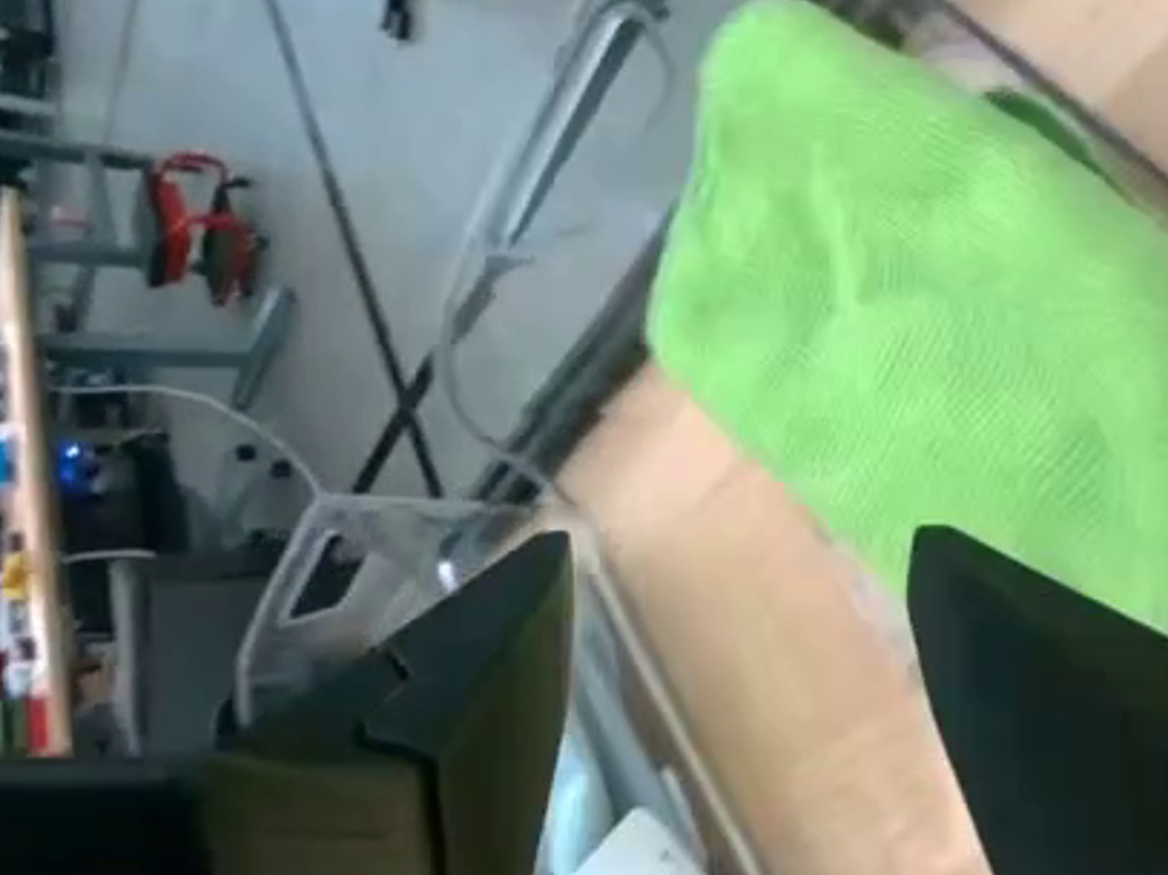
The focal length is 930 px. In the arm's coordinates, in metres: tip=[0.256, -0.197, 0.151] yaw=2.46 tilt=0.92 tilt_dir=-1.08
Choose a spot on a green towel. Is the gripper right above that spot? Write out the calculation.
Green towel: pixel (1000, 368)
Going straight down, the gripper lands at: (1073, 503)
Error right in the picture ≈ -0.012 m
Error up in the picture ≈ 0.023 m
Picture right, in the arm's axes = (cos(yaw), sin(yaw)) = (cos(2.46), sin(2.46)) = (-0.777, 0.630)
Picture up, in the arm's axes = (-sin(yaw), cos(yaw)) = (-0.630, -0.777)
Move = error right * picture right + error up * picture up = -0.012 * (-0.777, 0.630) + 0.023 * (-0.630, -0.777) = (-0.005, -0.025) m
Target = tip + move = (0.256, -0.197) + (-0.005, -0.025) = (0.251, -0.222) m
Distance to move = sqrt((-0.005)^2 + (-0.025)^2) = 0.025 m
Lined up (within 0.02 m)? 0.025 >= 0.02, so no
